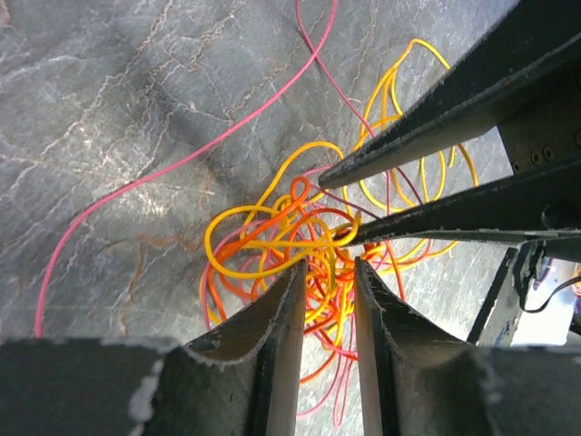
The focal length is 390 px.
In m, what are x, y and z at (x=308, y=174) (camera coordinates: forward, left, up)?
(0.183, -0.009, 0.020)

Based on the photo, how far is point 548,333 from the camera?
69.4 centimetres

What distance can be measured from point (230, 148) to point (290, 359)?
82mm

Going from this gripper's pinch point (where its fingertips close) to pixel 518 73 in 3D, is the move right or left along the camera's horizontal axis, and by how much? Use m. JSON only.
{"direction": "right", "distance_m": 0.045}

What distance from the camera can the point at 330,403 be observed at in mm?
224

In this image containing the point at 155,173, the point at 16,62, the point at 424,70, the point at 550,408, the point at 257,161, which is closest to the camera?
the point at 550,408

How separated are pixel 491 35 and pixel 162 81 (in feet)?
0.33

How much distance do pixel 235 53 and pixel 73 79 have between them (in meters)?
0.06

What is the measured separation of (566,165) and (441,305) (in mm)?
250

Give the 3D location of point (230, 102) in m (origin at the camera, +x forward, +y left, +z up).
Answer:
(0.148, 0.022, 0.043)

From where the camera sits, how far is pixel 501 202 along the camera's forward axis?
0.10m

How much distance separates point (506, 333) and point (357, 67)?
1.377ft

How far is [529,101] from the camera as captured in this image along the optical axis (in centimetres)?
12.1

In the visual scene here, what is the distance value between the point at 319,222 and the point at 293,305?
6.7cm

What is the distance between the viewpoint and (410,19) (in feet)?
0.73

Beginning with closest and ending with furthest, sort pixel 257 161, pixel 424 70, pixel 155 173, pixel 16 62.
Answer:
pixel 16 62 < pixel 155 173 < pixel 257 161 < pixel 424 70

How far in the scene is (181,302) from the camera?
0.15 meters

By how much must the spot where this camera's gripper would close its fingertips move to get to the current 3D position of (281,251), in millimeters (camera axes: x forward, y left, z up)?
(22, 18, 5)

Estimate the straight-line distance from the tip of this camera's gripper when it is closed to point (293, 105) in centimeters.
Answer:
7.3

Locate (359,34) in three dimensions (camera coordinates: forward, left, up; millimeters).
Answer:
(193, -35, 92)

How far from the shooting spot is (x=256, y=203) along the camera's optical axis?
0.16 metres

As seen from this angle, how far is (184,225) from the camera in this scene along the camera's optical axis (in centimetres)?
14.3

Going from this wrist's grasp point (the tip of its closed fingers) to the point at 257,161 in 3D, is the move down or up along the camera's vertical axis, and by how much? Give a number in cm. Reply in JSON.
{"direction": "up", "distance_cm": 4.3}

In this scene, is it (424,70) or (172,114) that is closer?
(172,114)

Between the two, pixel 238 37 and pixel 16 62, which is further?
pixel 238 37

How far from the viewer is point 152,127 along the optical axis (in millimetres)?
130
